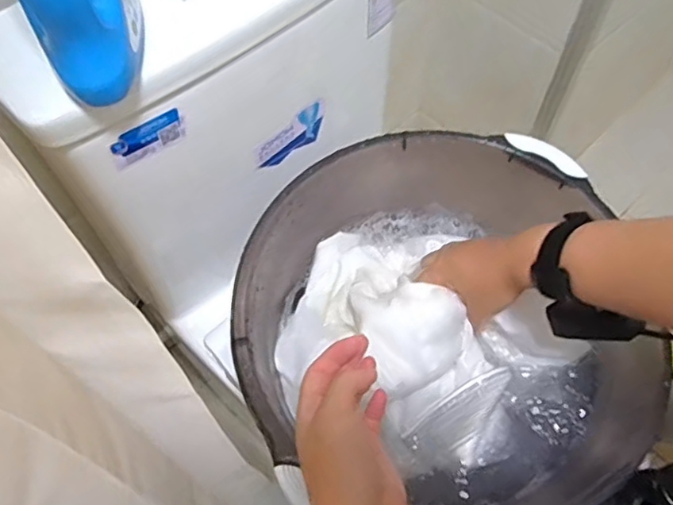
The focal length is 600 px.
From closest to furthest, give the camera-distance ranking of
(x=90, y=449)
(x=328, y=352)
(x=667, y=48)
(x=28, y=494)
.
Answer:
(x=90, y=449) < (x=28, y=494) < (x=328, y=352) < (x=667, y=48)

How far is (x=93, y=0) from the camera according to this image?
0.364 m

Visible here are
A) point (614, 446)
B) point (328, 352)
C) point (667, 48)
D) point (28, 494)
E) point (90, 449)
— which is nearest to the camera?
point (90, 449)

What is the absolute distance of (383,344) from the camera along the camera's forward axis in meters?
0.535

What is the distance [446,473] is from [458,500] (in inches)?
1.01

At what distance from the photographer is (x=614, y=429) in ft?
1.727

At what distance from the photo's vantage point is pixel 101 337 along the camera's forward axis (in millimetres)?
333

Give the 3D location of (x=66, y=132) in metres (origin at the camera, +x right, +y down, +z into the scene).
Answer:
(-0.183, -0.081, 0.421)

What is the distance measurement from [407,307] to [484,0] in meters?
0.629

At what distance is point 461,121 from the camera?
1159 millimetres

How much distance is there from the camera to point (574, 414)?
559mm

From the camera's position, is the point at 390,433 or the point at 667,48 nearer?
the point at 390,433

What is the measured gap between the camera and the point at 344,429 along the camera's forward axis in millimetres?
373

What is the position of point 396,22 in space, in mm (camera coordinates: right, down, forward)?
(111, -420, 1091)

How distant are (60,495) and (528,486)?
0.373 metres

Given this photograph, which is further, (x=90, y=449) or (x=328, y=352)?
(x=328, y=352)

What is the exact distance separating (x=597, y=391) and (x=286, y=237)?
12.97 inches

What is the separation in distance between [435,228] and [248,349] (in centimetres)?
27.5

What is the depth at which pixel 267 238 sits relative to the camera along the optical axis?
548 mm

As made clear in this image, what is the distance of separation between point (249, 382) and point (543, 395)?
283 mm

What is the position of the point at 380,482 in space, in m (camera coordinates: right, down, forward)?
(0.027, 0.138, 0.367)

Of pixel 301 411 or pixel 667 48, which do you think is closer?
pixel 301 411

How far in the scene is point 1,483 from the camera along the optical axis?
357mm
